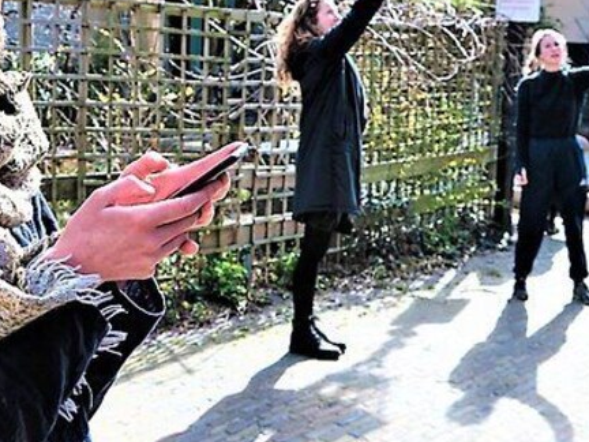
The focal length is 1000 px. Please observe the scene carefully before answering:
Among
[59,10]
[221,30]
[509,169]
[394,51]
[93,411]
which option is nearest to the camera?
[93,411]

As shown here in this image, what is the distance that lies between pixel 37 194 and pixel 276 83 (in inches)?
208

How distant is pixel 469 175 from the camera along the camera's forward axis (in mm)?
9505

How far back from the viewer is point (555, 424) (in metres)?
5.04

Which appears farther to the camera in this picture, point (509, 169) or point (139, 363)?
point (509, 169)

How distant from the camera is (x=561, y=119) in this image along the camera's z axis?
7445 mm

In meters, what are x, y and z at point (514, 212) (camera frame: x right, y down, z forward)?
(2.42, -0.10, 11.28)

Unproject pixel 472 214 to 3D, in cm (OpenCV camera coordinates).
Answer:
(168, -6, 965)

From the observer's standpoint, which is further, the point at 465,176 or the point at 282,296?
the point at 465,176

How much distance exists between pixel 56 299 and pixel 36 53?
4.68m

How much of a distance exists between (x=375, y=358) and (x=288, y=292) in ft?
4.48

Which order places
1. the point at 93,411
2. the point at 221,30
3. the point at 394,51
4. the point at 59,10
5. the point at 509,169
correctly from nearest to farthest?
the point at 93,411
the point at 59,10
the point at 221,30
the point at 394,51
the point at 509,169

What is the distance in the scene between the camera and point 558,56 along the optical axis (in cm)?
741

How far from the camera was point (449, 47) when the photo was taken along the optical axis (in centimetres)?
901

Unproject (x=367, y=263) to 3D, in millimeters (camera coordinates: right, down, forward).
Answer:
(581, 344, 8109)

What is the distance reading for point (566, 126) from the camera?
7.45 metres

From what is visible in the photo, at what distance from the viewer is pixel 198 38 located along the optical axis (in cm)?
674

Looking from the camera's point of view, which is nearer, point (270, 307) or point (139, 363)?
point (139, 363)

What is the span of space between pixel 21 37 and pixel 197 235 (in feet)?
5.49

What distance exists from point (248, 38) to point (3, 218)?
17.8 feet

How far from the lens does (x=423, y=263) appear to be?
8397 millimetres

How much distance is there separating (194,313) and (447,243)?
3.19m

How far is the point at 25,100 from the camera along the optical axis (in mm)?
1587
